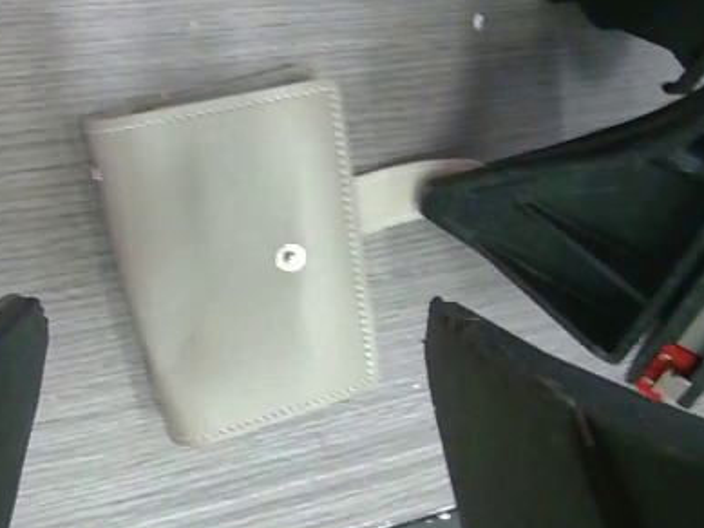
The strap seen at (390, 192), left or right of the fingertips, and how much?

Best guess: 5.3 centimetres to the right.

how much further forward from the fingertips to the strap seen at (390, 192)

Approx. 8.8 centimetres.

